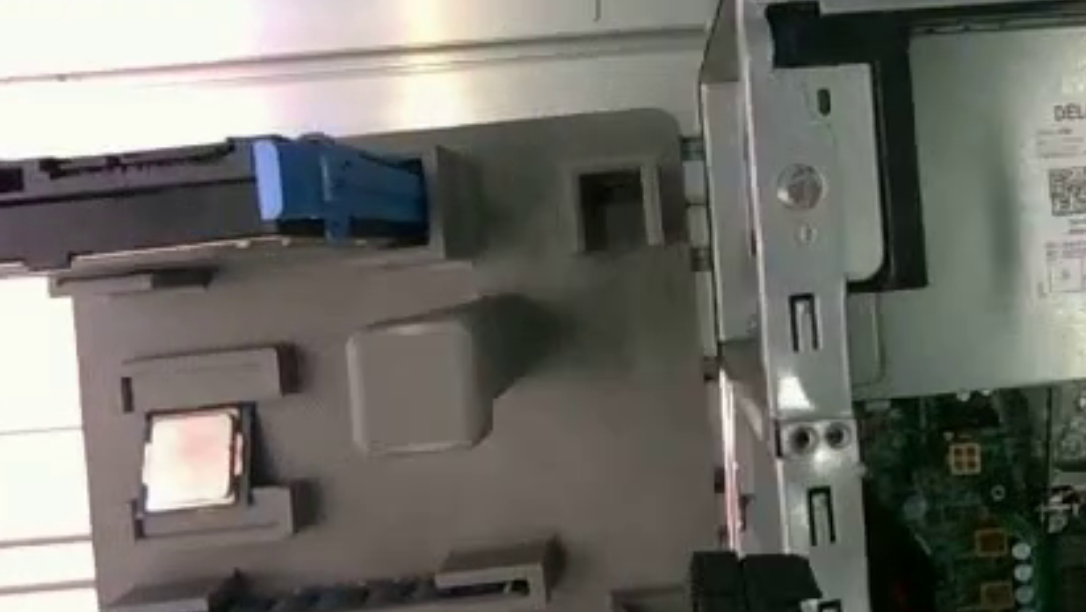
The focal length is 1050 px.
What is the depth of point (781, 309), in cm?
20.7
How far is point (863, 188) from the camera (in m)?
0.21
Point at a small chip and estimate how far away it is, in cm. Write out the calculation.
Pixel: (193, 449)
Edges: (143, 461), (241, 461)
Span in pixels = 241 − 143 = 98 px
Physical span ≈ 3.4 cm
Depth = focal length × physical span / span in pixels = 1050 × 3.4 / 98 = 36.4 cm
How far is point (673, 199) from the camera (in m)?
0.37
